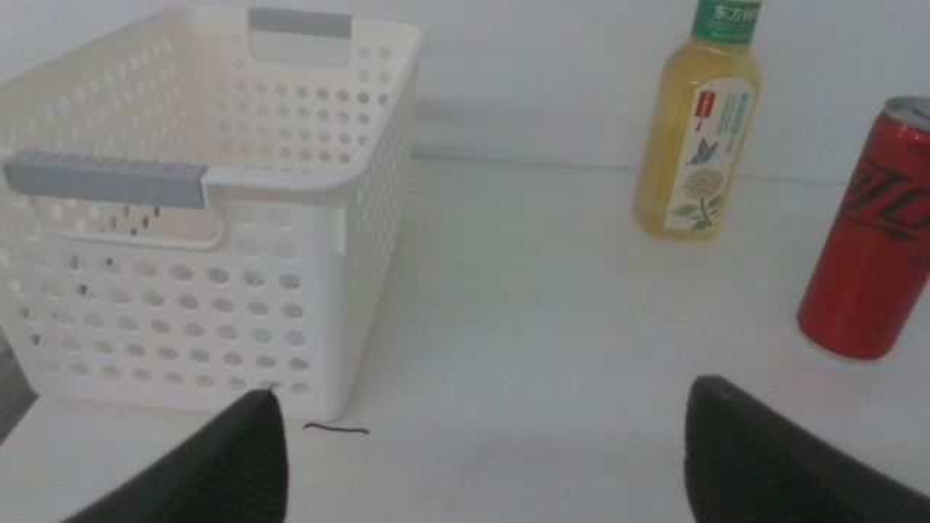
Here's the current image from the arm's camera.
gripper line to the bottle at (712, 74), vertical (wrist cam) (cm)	up: 2.4
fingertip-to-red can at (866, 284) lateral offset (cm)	right: 22.3
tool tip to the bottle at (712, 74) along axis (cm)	36.0
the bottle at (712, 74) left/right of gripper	right
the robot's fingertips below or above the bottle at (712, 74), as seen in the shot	below
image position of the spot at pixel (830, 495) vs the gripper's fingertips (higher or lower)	lower
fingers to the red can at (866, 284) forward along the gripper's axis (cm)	23.9
